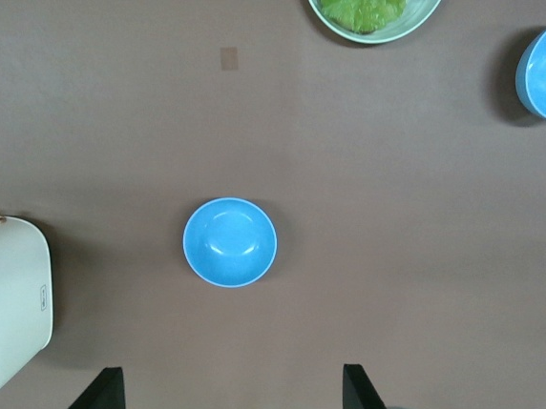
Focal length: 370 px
does the gripper need to shift right to line up with the blue bowl located at (229, 234)
True or false?
False
20 centimeters forward along the gripper axis — would that still leave it short of the blue bowl located at (229, 234)? True or false?
True
In the wrist-mounted camera's picture, how far above or below the tool's aim does the blue bowl located at (229, 234) appear (cm)? Positive means down.
-2.5
